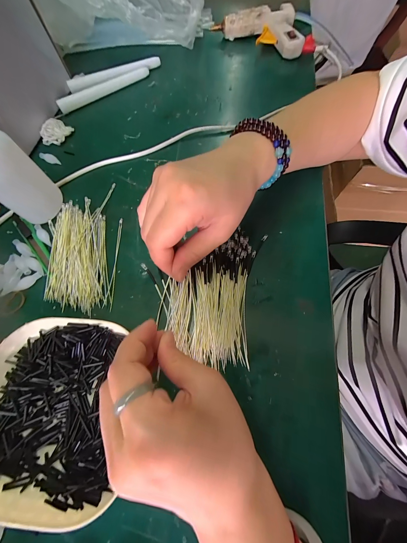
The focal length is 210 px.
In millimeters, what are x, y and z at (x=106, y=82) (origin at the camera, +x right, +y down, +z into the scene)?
(-152, -295, 333)

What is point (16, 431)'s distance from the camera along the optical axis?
178 millimetres

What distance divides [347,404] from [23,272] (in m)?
0.44

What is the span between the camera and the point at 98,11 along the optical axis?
290mm

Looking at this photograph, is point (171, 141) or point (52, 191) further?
point (171, 141)

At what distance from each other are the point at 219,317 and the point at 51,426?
0.17 metres

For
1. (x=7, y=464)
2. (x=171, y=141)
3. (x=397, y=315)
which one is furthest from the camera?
(x=171, y=141)

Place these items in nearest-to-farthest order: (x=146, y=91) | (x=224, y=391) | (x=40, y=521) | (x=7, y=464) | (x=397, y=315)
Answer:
(x=224, y=391) → (x=40, y=521) → (x=7, y=464) → (x=397, y=315) → (x=146, y=91)

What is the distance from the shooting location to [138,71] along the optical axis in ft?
1.13

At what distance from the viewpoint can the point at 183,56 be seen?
0.37 meters

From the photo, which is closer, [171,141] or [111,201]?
[111,201]

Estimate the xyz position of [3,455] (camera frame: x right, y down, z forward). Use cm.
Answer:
(-16.0, 14.7, 17.0)

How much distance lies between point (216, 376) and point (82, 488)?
0.460 ft

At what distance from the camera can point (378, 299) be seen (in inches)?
10.60

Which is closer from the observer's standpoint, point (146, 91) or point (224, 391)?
point (224, 391)

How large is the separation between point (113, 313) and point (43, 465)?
0.13 m

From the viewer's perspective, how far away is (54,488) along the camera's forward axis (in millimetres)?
164

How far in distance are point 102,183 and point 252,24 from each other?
0.38 metres

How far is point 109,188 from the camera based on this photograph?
275 mm

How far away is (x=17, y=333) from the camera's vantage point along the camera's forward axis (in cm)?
19.7

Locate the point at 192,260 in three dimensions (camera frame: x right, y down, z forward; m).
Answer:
(-0.009, -0.008, 0.161)

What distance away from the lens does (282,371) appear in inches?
7.59

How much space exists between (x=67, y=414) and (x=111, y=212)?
210mm
